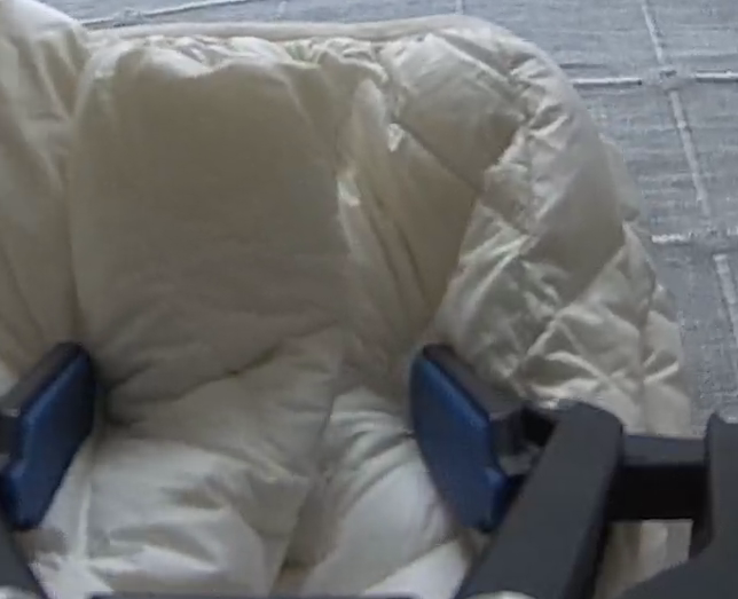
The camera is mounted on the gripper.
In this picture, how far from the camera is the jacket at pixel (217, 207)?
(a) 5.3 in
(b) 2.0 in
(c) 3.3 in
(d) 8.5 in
(a) 5.3 in
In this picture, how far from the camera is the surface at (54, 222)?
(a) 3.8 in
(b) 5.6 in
(b) 5.6 in
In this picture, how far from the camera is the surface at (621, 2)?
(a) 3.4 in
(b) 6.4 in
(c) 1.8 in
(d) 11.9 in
(d) 11.9 in
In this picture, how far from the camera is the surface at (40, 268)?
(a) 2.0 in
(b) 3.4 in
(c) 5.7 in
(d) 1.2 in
(c) 5.7 in
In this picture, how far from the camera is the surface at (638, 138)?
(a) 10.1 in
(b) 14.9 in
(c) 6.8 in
(a) 10.1 in
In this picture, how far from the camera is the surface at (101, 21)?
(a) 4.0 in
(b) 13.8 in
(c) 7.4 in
(b) 13.8 in
